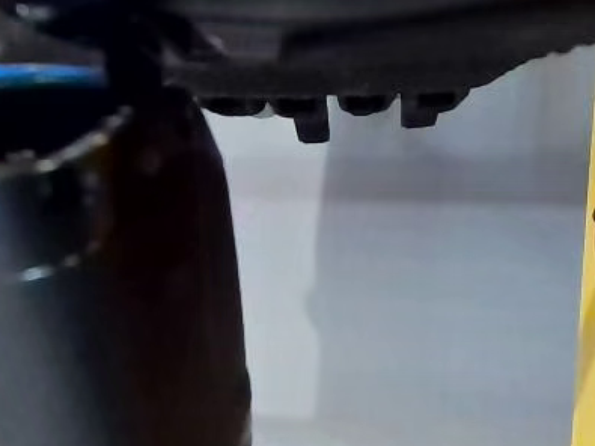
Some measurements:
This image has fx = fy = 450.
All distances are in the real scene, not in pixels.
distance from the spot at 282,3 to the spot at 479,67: 1.5 inches
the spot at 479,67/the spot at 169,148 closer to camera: the spot at 169,148
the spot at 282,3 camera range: 2.0 inches
